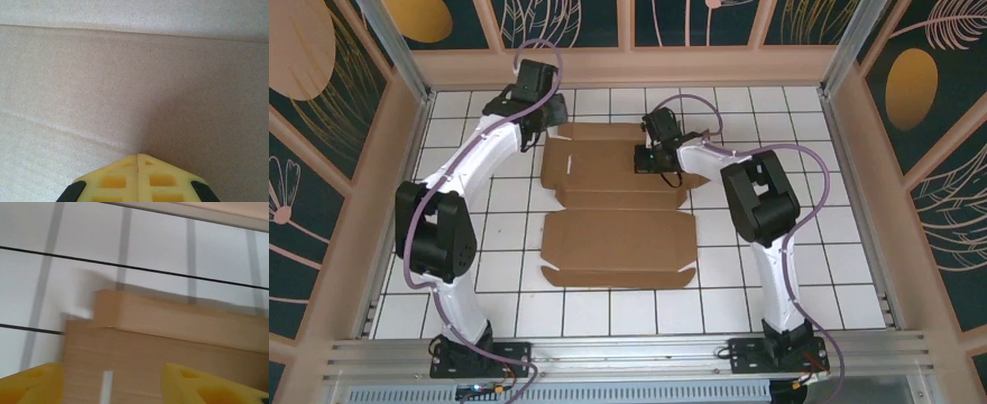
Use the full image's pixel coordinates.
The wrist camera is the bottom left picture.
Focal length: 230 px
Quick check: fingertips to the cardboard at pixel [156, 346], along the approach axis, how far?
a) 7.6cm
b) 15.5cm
b) 15.5cm
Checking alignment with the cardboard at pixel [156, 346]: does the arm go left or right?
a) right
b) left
a) right
